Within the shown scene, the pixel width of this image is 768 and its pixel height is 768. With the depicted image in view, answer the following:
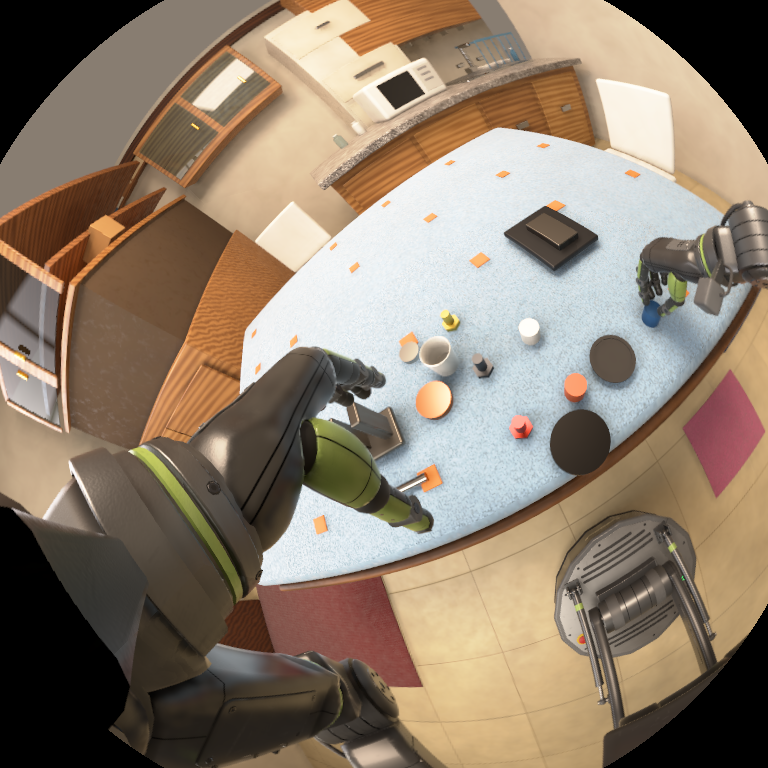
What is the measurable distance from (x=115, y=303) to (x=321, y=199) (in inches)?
89.21

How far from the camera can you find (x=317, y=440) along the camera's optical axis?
9.5cm

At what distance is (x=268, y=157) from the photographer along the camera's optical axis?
1.713m

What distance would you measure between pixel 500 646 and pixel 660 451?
1031 mm

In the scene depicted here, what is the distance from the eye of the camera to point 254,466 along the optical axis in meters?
0.069

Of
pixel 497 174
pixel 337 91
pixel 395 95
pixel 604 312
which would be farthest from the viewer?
pixel 337 91

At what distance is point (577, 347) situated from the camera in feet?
1.110

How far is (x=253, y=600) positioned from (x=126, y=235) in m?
2.618

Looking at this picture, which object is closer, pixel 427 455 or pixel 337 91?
pixel 427 455

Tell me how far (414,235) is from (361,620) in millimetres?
1737

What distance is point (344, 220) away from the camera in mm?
2514

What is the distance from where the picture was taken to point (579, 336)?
1.118ft

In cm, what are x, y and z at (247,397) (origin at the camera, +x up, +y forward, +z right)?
(-0.5, 9.2, -5.2)

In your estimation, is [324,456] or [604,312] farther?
[604,312]

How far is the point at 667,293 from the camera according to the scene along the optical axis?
248mm

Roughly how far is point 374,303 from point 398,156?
1.287 m

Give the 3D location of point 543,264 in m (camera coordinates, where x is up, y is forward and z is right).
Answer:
(0.232, 0.417, 0.309)

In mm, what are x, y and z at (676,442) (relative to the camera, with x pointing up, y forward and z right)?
(-231, 574, 1156)

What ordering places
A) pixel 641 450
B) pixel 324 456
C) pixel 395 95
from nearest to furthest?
pixel 324 456
pixel 641 450
pixel 395 95

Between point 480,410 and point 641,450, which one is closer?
point 480,410

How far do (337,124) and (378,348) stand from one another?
8.660 ft

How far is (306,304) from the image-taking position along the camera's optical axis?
88.0 centimetres

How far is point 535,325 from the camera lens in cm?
36.6
